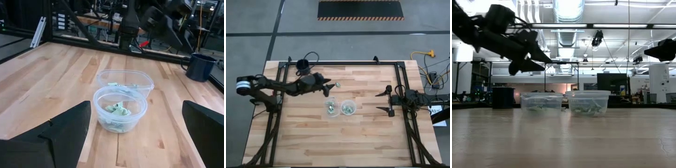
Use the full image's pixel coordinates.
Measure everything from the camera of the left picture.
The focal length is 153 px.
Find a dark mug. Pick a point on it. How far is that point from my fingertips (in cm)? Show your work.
Where the fingertips would meet: at (141, 109), depth ~ 10.9 cm
Dark mug: at (201, 66), depth ~ 57.2 cm
Forward = object depth - fingertip depth = 57.2 - 10.9 = 46.3 cm
Right of the fingertips ~ 27.5 cm
Down from the fingertips ~ -8.3 cm
Distance = sqrt(forward**2 + right**2 + down**2) = sqrt(46.3**2 + 27.5**2 + (-8.3)**2) = 54.5 cm
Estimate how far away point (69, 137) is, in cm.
7.3
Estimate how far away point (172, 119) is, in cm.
36.0
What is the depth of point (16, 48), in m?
0.564
